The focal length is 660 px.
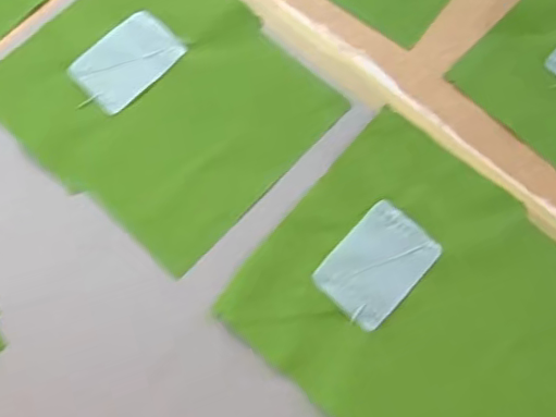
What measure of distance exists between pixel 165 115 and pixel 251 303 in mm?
116

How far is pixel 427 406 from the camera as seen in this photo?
13.25 inches

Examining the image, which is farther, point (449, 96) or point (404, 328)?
point (449, 96)

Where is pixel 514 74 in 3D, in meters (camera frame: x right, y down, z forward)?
(0.137, -0.079, 0.399)

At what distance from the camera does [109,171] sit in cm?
35.6

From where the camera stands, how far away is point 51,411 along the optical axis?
0.312 m

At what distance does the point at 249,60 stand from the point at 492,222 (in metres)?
0.161

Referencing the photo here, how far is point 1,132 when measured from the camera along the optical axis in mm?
359

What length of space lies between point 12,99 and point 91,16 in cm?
6.9

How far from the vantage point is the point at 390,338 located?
0.346 meters

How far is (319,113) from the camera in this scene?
0.379 metres

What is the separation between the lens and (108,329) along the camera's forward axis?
0.329m

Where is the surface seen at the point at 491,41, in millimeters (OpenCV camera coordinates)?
(123, -97, 394)

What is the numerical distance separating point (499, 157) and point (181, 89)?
0.183 meters

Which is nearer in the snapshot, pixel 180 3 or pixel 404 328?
pixel 404 328

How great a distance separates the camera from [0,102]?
0.365 metres

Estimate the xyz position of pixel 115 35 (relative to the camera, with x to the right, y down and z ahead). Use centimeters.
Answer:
(-9.6, -10.3, 38.2)

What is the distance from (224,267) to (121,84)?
0.123 m

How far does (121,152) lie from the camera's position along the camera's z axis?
14.21 inches

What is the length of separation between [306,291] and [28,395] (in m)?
0.146
